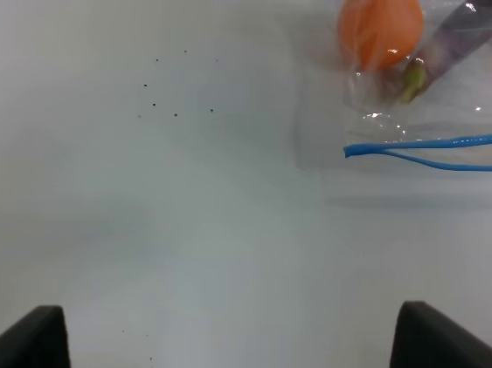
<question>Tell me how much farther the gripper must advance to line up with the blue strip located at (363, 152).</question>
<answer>About 38.5 centimetres along the axis.</answer>
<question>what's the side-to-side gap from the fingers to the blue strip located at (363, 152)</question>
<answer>Roughly 13.7 centimetres right.</answer>
